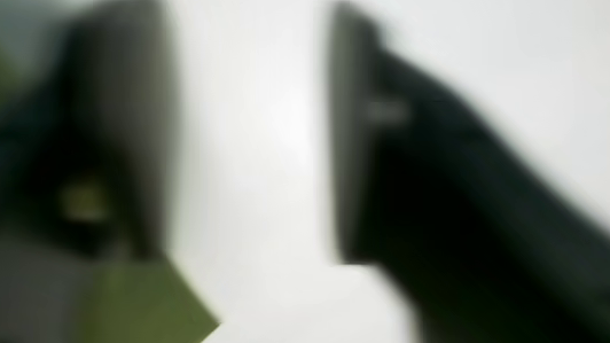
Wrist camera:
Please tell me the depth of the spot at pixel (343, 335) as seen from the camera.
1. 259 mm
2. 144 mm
1
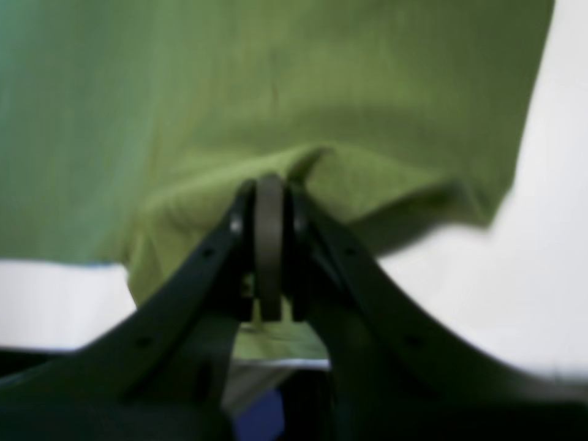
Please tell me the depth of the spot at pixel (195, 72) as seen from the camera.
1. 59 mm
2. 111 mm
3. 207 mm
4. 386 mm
3
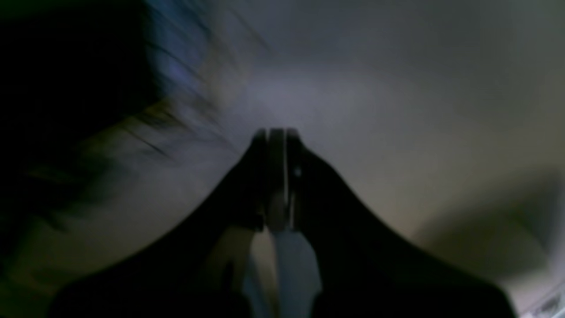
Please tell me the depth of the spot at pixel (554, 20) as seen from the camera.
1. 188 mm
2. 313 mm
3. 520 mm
1
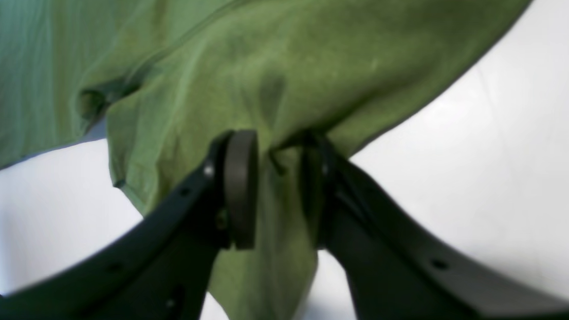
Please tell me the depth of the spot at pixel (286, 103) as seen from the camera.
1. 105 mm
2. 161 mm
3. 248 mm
1
